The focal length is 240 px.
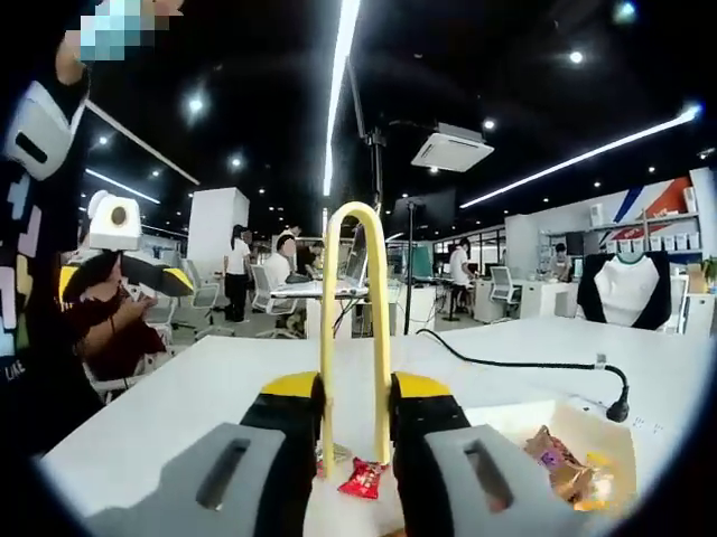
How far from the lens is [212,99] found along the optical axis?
1.912 m

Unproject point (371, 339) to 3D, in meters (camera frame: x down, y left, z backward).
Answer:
(0.178, -0.038, -0.563)

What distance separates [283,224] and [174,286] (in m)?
5.658

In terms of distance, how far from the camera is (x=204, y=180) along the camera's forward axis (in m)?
4.050

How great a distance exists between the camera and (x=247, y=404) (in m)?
0.238

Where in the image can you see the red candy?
(361, 479)

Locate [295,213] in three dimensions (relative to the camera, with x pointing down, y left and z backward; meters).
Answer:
(-1.337, 1.492, -5.577)

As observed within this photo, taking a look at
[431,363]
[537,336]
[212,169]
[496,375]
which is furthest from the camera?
[212,169]

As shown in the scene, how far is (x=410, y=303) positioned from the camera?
179.7 cm

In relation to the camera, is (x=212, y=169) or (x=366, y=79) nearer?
(x=366, y=79)

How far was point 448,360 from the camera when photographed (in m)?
0.403

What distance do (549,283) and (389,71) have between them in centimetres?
327.8

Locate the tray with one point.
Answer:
(583, 431)

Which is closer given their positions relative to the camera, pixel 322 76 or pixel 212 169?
pixel 322 76

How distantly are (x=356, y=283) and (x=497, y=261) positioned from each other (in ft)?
17.907

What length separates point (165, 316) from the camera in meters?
1.416

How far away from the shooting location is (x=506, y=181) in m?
3.644

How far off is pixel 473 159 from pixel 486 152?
270 mm

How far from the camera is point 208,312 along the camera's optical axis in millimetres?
2396
